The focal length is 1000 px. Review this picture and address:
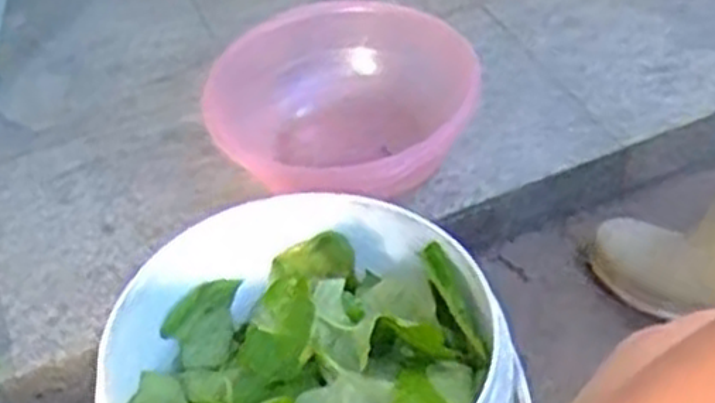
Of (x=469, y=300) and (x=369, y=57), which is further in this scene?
(x=369, y=57)

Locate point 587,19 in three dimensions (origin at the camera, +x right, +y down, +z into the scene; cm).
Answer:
(26.8, -21.3, 117.4)

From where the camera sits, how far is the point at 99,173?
3.458ft

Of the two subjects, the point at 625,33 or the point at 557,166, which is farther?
the point at 625,33

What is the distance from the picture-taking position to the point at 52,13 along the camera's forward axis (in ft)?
4.246

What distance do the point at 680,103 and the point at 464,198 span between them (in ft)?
0.876

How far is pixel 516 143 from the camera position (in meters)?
1.014

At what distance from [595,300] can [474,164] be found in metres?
0.176

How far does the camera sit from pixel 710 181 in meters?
1.005

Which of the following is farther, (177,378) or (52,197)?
(52,197)

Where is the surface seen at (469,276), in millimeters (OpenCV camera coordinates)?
(73, 48, 646)

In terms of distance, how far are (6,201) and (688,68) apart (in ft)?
2.401

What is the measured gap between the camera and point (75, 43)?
120.6 cm

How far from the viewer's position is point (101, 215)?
3.275 feet

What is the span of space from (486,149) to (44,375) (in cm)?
47.3

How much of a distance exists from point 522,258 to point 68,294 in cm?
42.7

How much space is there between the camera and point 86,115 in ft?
3.676

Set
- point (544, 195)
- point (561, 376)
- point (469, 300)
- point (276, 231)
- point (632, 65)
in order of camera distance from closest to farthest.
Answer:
point (469, 300)
point (276, 231)
point (561, 376)
point (544, 195)
point (632, 65)

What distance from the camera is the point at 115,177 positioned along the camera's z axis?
3.431 ft

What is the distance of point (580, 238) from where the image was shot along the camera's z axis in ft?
3.190

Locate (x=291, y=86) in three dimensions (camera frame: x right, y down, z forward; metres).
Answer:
(-0.067, -0.116, 1.013)

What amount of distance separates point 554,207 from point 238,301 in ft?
1.231

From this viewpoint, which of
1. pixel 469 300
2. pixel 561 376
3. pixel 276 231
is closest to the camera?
pixel 469 300
